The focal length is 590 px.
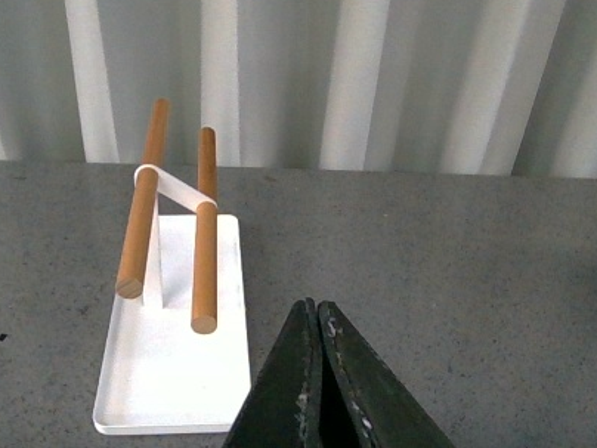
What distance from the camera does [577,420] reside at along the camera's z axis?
44.8cm

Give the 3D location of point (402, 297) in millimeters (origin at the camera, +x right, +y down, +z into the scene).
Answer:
(92, 66, 542)

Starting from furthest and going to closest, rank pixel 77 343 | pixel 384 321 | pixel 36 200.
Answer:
1. pixel 36 200
2. pixel 384 321
3. pixel 77 343

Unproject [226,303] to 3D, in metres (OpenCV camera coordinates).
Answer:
(-0.062, 0.068, 0.506)

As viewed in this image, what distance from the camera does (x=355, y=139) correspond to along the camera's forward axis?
0.706 m

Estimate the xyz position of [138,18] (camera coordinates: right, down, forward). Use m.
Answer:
(-0.171, -0.219, 0.607)

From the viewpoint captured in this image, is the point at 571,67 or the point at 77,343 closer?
the point at 77,343

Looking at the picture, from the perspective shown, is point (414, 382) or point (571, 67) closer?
point (414, 382)

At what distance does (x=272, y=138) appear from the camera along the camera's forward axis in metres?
0.703

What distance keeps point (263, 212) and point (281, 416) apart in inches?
22.33

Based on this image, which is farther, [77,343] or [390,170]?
[390,170]

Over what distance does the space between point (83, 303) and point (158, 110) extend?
0.587ft

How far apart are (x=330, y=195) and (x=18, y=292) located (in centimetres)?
34.6

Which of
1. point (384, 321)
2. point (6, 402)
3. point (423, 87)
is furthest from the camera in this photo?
point (423, 87)

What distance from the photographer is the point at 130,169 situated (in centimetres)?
68.8

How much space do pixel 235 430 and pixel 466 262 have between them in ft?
1.823

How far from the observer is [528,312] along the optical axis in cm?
54.3

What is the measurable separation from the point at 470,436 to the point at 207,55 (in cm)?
45.1

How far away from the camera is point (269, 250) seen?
22.90 inches

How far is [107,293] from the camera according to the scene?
1.661 ft

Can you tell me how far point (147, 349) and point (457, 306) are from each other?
27.2 centimetres

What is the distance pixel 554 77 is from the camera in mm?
727

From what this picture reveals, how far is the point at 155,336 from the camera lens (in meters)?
0.469
